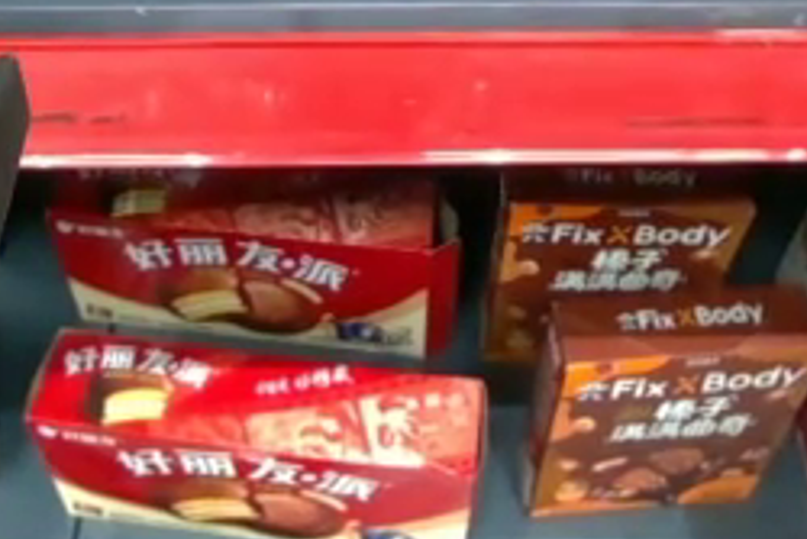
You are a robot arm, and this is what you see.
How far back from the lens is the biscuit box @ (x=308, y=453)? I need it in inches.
19.9 in

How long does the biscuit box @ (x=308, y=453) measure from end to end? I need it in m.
0.223 m

